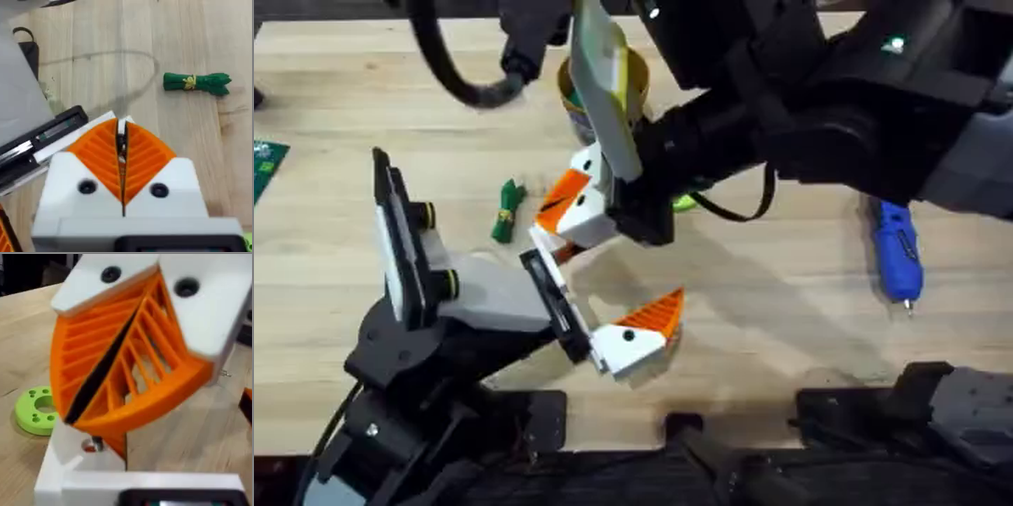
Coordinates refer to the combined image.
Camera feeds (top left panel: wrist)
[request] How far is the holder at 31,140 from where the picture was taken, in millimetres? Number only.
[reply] 196
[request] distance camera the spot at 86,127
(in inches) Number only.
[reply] 8.0
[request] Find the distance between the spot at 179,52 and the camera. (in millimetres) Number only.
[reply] 424
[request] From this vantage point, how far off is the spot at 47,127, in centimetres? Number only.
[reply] 19.9
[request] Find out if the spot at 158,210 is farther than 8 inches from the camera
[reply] No.
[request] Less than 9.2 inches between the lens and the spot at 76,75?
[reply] No.
